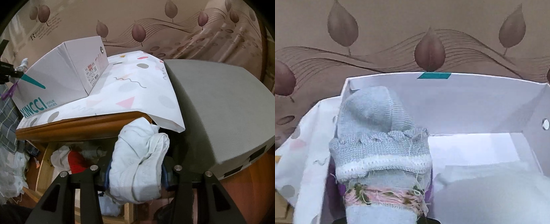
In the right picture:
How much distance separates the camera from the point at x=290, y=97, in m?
Its depth is about 0.367 meters.
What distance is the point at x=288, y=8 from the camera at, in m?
It's about 0.267 meters away.
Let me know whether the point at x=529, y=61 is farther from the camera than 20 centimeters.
yes
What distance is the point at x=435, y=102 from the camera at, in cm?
Approximately 28.5 centimeters.
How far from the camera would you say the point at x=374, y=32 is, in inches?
Looks like 13.2 inches.
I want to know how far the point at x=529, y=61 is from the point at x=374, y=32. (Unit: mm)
That's roughly 311 millimeters.
